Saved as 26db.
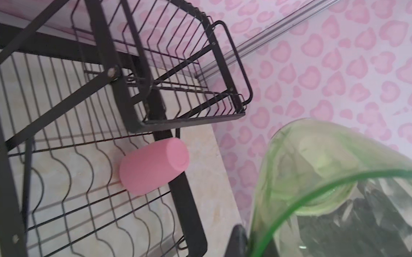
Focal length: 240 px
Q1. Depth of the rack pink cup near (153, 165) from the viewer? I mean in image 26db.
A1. 44.4 cm.

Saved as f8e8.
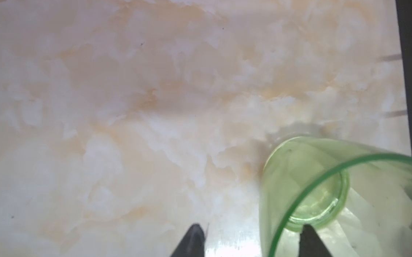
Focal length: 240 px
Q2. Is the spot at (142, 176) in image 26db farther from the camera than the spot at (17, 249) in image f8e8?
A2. Yes.

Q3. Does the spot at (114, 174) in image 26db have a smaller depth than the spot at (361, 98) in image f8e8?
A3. No.

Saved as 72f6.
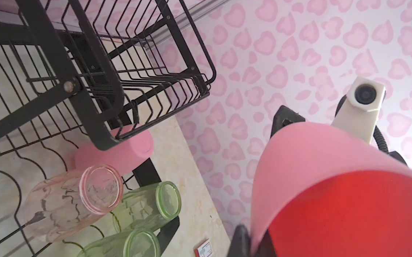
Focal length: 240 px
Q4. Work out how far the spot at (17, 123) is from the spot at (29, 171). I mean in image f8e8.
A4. 3.0 cm.

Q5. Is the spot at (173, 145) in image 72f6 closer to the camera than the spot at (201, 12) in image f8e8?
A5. No.

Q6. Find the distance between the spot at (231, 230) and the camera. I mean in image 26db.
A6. 73.0 cm.

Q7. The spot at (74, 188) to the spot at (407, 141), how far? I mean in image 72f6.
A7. 84.2 cm.

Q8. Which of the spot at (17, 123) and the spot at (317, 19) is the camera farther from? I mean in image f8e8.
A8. The spot at (17, 123).

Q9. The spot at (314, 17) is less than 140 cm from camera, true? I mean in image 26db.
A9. Yes.

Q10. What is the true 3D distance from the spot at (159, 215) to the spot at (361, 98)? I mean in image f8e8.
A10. 16.4 cm.

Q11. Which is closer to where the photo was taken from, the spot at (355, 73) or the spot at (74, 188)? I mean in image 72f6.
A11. The spot at (74, 188).

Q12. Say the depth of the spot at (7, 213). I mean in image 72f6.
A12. 36.8 cm.

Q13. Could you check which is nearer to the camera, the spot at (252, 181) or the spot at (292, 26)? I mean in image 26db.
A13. The spot at (292, 26).

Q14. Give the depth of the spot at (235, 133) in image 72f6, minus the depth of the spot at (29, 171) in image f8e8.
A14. 65.6 cm.

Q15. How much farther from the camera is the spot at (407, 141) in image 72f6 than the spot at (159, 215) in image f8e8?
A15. 48.0 cm.

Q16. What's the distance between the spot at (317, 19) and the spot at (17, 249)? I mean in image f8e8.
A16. 25.1 cm.

